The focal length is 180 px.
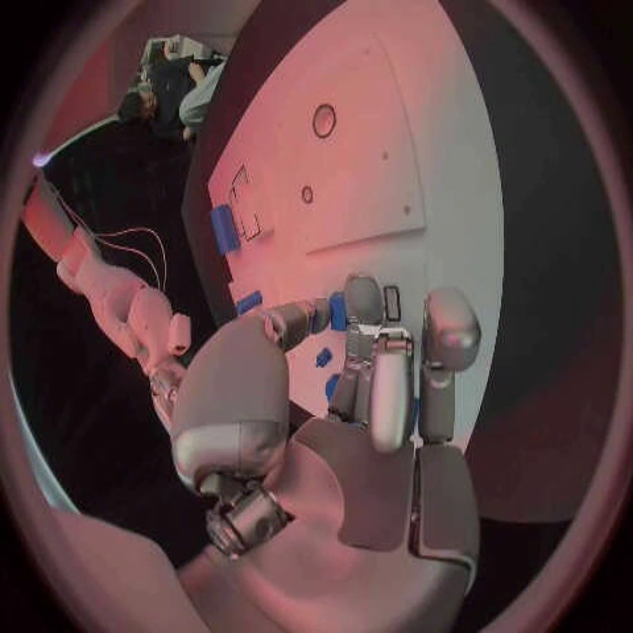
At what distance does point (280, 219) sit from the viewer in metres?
0.180

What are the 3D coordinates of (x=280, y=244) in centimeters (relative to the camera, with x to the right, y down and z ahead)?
(-4.2, -6.6, 19.5)

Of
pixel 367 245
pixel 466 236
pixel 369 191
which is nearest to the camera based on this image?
pixel 466 236

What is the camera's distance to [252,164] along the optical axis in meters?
0.163

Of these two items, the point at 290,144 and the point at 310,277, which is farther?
the point at 310,277

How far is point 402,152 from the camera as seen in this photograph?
0.274 ft

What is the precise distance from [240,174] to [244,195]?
0.069 ft

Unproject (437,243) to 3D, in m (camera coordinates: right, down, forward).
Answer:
(0.077, -0.038, 0.096)

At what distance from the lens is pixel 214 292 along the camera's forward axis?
459mm

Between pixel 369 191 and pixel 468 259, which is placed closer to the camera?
pixel 468 259

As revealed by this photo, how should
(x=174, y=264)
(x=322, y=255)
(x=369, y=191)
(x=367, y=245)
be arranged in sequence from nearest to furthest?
(x=369, y=191) < (x=367, y=245) < (x=322, y=255) < (x=174, y=264)

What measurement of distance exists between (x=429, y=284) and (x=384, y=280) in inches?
1.29

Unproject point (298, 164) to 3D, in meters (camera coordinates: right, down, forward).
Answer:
(-0.016, -0.107, 0.134)

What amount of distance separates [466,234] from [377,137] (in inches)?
2.88

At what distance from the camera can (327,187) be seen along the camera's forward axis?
0.126 m

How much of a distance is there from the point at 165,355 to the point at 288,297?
0.226 m

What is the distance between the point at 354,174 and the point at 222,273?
13.84 inches

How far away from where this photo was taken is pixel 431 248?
9.9cm

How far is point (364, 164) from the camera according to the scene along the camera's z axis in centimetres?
10.1

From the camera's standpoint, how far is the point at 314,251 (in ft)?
0.544

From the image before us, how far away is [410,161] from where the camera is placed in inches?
3.28

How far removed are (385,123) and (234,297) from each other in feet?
1.051

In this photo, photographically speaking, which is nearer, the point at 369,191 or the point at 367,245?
the point at 369,191
